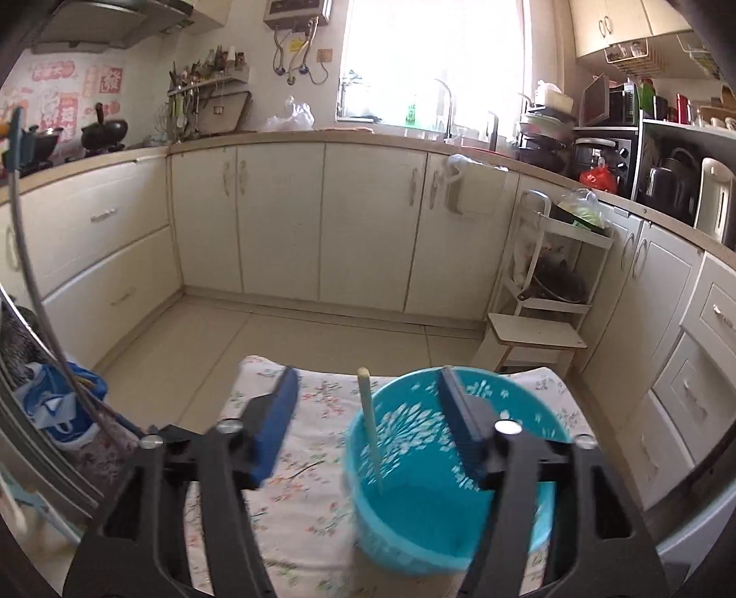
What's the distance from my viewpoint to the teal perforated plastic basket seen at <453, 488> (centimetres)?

20.8

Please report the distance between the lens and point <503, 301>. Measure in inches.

42.3

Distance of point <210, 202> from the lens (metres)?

1.055

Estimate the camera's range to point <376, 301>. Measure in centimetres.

122.4

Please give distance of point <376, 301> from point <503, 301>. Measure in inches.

21.4

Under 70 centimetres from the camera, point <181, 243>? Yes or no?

No

